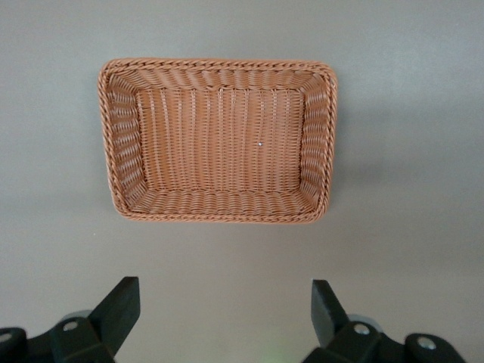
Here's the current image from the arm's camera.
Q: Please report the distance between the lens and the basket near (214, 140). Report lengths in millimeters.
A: 495
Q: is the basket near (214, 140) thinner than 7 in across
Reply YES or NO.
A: NO.
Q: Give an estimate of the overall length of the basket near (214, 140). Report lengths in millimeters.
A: 345
